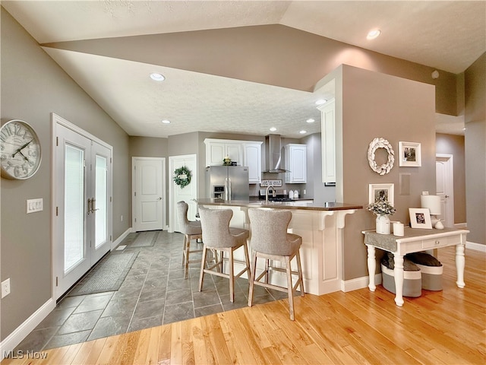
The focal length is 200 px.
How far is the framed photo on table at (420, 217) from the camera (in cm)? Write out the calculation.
Edge pixels: (409, 218), (431, 218)
Real span ≈ 28.0 cm
Apparent span = 431 − 409 = 22 px
Distance = focal length × real span / apparent span = 200 × 28.0 / 22 = 254.5 cm
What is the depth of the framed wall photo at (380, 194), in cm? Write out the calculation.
Edge pixels: (368, 194), (394, 194)
Real span ≈ 33.9 cm
Apparent span = 394 − 368 = 26 px
Distance = focal length × real span / apparent span = 200 × 33.9 / 26 = 260.8 cm
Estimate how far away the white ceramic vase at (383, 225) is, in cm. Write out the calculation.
Edge pixels: (383, 215), (383, 234)
Real span ≈ 23.4 cm
Apparent span = 234 − 215 = 19 px
Distance = focal length × real span / apparent span = 200 × 23.4 / 19 = 246.3 cm
